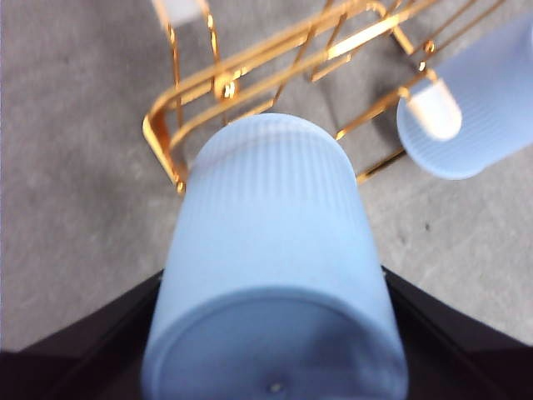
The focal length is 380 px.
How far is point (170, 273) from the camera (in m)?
0.09
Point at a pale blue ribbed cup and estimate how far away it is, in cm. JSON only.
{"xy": [487, 78], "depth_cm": 20.6}
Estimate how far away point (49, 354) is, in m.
0.07
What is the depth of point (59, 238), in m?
0.27
